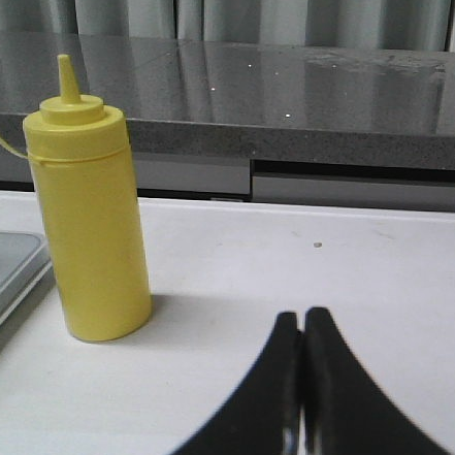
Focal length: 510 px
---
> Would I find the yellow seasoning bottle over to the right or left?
left
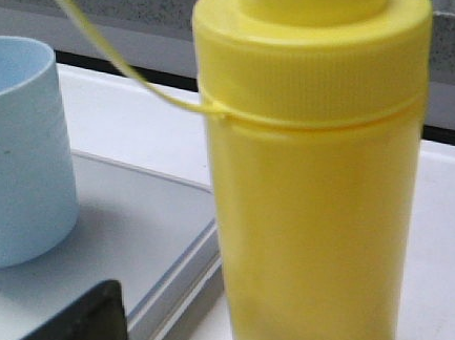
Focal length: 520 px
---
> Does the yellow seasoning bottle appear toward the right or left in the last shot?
right
